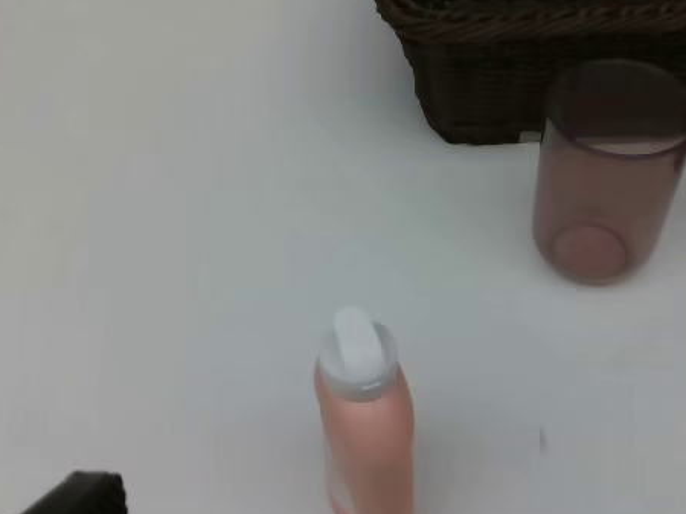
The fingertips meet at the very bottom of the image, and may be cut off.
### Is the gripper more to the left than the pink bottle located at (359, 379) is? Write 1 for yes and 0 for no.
0

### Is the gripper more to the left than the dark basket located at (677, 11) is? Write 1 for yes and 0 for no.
1

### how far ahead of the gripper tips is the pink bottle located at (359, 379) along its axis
16.9 centimeters forward.

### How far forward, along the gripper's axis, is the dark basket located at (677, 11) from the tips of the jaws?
It's 36.6 centimeters.

